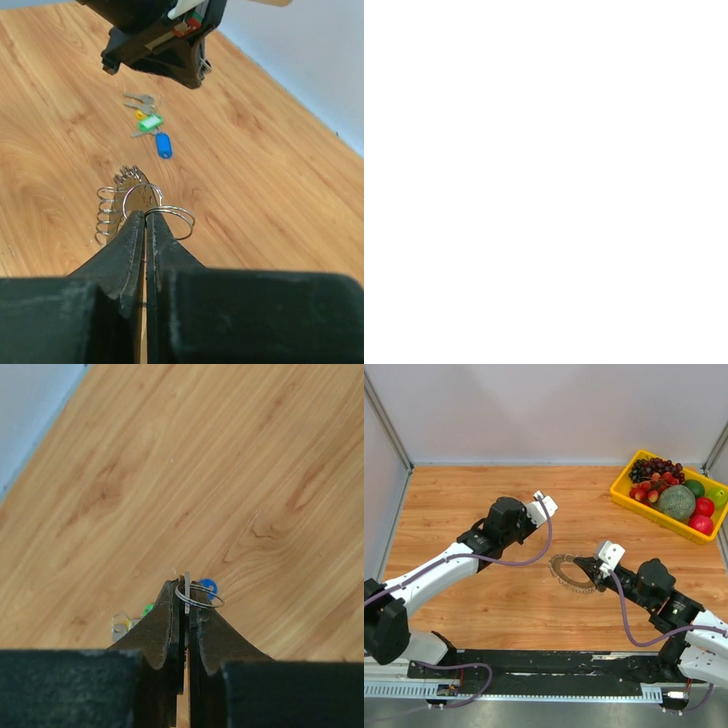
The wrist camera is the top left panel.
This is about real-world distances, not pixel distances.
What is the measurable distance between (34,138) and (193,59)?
0.937 feet

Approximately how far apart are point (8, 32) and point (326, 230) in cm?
63.0

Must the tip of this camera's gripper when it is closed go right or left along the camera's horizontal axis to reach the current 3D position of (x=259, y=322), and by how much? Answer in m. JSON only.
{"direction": "right", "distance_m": 0.030}

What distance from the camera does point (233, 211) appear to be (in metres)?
0.468

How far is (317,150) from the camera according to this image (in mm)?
603

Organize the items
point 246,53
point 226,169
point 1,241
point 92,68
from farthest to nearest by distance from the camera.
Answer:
point 246,53, point 92,68, point 226,169, point 1,241

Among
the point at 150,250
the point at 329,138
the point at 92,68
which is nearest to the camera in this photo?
the point at 150,250

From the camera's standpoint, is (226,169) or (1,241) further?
(226,169)

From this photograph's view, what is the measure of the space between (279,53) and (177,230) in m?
0.478

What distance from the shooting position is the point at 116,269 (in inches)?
3.15

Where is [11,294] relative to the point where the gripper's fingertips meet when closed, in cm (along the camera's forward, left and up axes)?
(-11.7, -0.6, 0.6)

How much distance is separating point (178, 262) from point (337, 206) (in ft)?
1.671

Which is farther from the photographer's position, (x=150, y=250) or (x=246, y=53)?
(x=246, y=53)

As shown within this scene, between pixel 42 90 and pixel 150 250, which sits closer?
pixel 150 250

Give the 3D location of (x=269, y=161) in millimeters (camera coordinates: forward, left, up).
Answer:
(550, -140, 33)

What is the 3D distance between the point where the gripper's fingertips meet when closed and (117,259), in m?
0.061

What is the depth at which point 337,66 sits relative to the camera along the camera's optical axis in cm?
62.5

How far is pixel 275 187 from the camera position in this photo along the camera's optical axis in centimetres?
52.0

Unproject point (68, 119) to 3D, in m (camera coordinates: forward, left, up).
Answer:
(0.477, 0.174, 0.095)

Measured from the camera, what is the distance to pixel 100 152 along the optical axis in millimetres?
460

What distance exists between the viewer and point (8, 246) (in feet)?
1.135

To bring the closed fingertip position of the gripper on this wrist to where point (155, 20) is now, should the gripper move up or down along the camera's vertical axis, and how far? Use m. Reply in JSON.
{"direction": "up", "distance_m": 0.117}

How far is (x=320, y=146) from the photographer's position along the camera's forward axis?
611mm

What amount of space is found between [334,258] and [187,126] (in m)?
0.289

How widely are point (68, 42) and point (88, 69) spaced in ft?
0.269

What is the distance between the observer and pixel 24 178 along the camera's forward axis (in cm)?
40.0

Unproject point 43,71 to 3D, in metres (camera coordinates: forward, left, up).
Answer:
(0.523, 0.233, 0.186)
